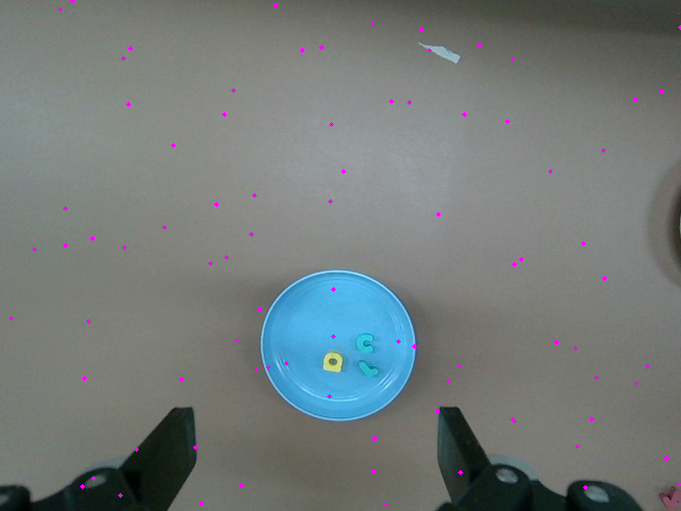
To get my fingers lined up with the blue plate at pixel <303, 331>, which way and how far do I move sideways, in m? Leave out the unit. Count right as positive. -0.04
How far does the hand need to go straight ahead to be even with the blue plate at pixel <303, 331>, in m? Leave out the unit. 0.38
